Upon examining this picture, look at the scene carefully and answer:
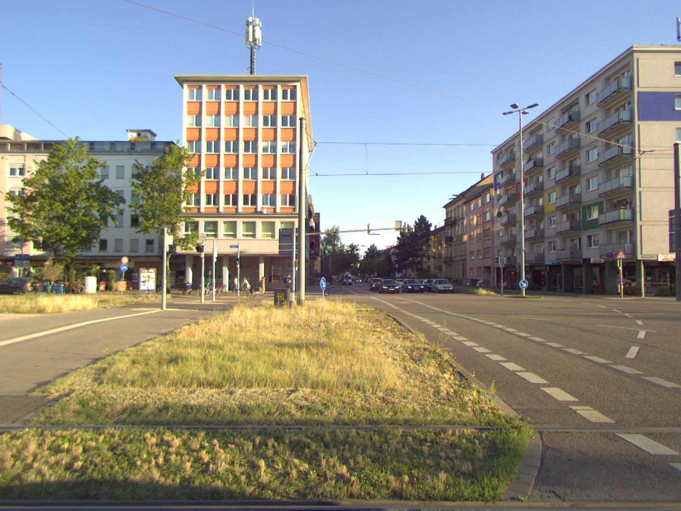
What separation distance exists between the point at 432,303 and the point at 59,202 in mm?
36559

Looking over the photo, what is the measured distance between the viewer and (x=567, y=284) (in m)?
48.6

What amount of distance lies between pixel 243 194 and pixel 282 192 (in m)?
5.53

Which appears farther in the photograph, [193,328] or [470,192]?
[470,192]

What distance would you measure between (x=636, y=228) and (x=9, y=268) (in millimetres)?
60322

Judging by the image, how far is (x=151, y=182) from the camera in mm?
42812

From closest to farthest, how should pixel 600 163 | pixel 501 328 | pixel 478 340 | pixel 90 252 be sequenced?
1. pixel 478 340
2. pixel 501 328
3. pixel 600 163
4. pixel 90 252

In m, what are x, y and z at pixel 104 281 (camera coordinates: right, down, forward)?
(-27.17, 2.89, 46.94)

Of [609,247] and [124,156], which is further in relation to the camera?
[124,156]

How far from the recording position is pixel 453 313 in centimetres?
1403

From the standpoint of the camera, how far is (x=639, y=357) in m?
7.38

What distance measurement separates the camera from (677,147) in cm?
3798

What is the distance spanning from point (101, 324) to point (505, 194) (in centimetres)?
5933

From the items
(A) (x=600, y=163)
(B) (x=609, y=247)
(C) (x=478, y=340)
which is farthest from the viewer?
(A) (x=600, y=163)

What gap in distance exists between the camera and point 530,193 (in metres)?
56.0

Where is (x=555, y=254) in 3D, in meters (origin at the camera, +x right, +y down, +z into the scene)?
(24.01, -0.05, 48.31)

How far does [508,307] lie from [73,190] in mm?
39252

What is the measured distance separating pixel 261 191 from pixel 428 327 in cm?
3752

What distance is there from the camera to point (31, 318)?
437 inches

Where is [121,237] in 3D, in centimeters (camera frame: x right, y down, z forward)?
(-2720, -215, 5077)

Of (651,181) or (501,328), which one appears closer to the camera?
(501,328)

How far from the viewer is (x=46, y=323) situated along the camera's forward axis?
1032 centimetres

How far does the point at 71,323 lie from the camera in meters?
10.3
